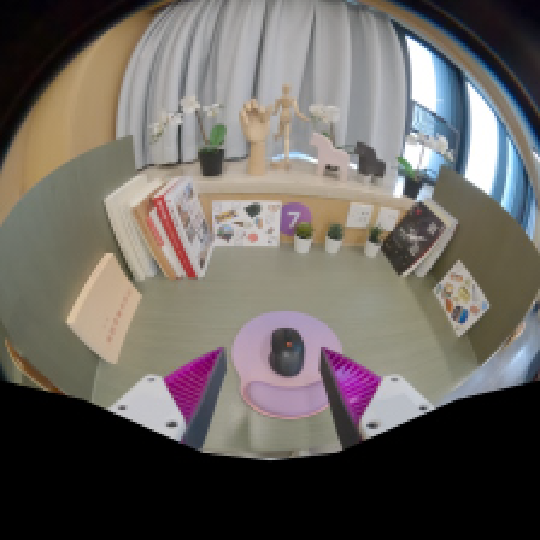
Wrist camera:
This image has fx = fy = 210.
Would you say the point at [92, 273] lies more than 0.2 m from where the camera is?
yep

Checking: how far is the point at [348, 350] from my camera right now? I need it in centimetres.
Around 41.8 cm.

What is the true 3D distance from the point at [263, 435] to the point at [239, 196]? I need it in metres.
Somewhere around 0.607 m.

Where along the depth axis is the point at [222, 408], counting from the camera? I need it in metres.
The depth is 0.314 m.

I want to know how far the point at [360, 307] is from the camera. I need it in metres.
About 0.514 m from the camera.

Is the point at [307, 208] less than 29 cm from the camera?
nope

